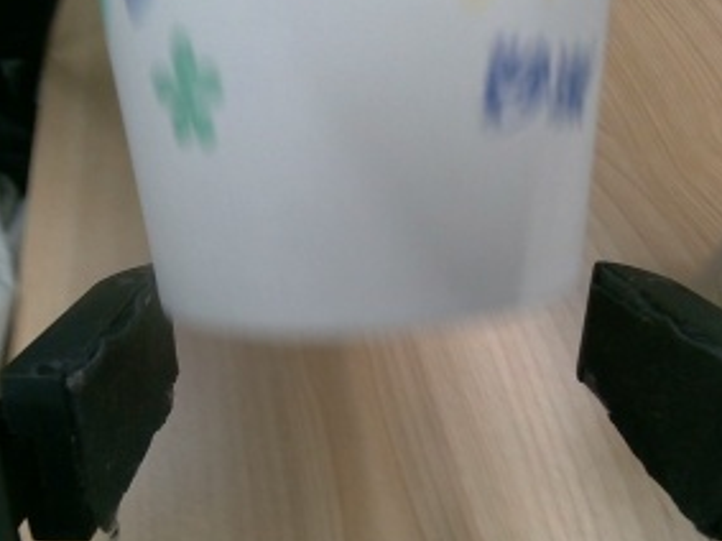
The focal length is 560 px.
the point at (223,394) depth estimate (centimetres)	19
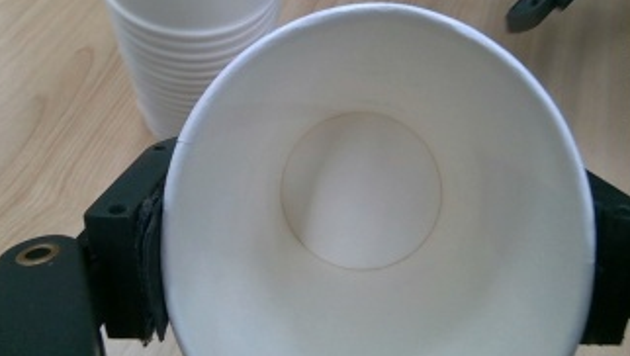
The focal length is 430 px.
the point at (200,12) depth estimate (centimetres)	15
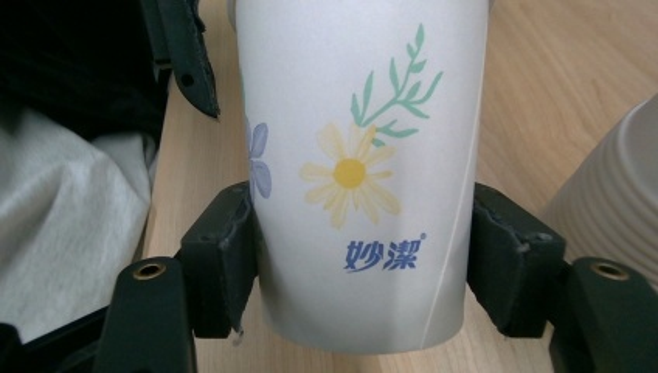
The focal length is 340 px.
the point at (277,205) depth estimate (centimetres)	8
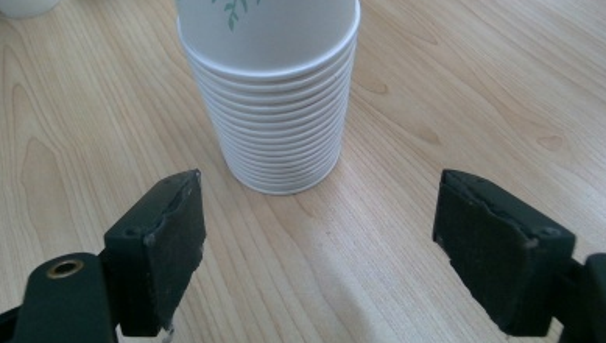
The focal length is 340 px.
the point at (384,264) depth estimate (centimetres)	18
